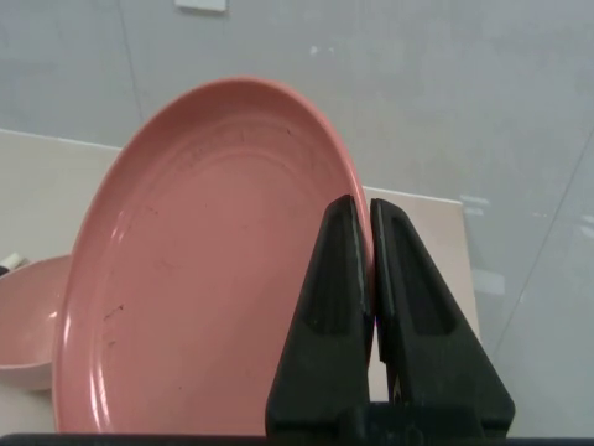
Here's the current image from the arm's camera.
**Question:** In the actual world, the point at (587,206) is how far from the point at (50,88) (inches)?
**Answer:** 41.2

**Question:** Along the viewing direction, how far away is the point at (265,264) (inches)?
**Answer:** 6.6

**Question:** Could you estimate how far the point at (50,88) is from the camera (inches)?
**Answer:** 33.2

**Question:** What is the true 3D distance from the point at (25,88) to the point at (95,265) (inches)?
**Answer:** 32.6

**Question:** I need the actual distance from the point at (11,419) to the point at (350,124), not the on-screen one. Give it in inches.
**Answer:** 23.5

**Question:** I'd like the distance from the camera to the point at (11,419). Give it in inches.
**Answer:** 15.3

